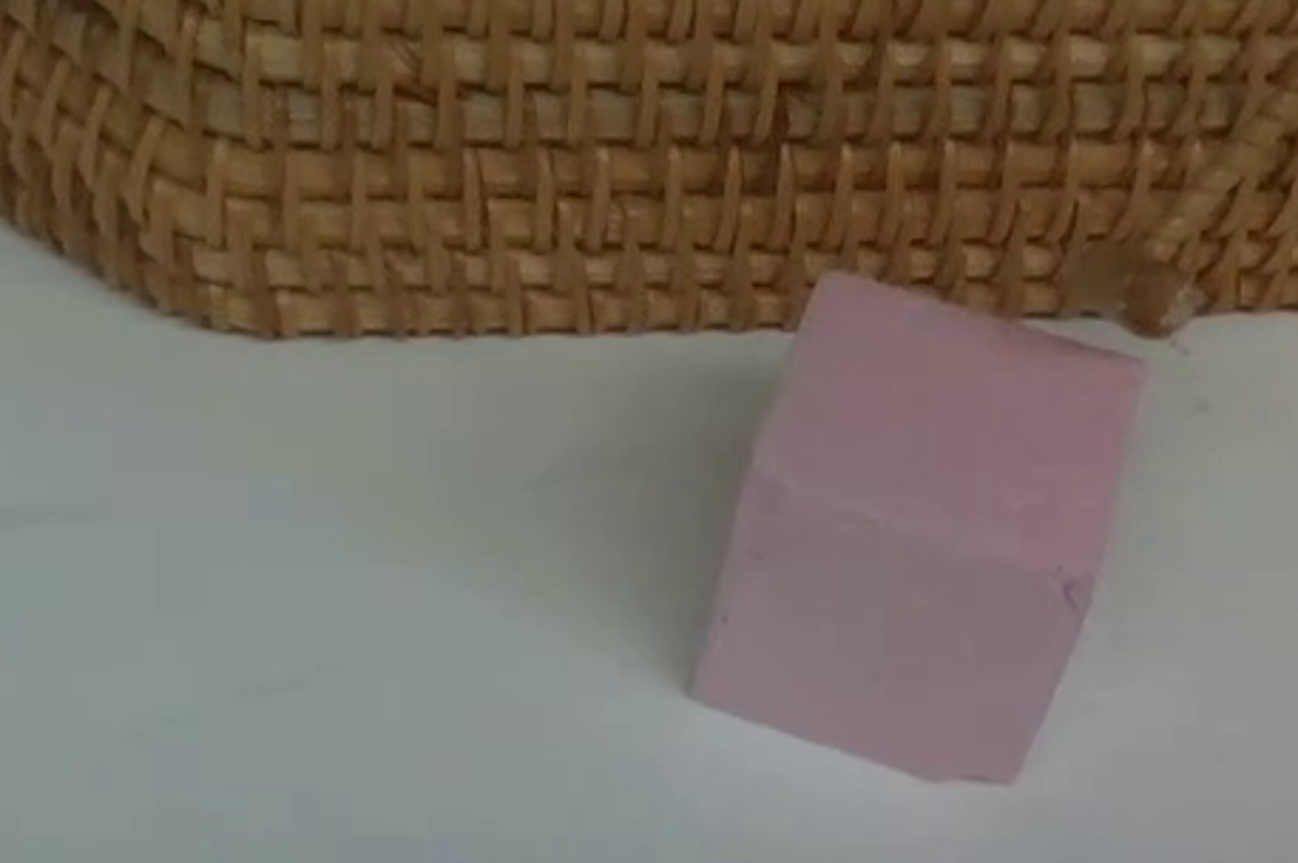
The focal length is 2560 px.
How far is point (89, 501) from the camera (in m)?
0.283
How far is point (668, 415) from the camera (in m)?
0.301
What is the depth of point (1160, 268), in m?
0.309
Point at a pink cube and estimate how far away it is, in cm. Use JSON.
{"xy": [944, 430], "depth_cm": 25.2}
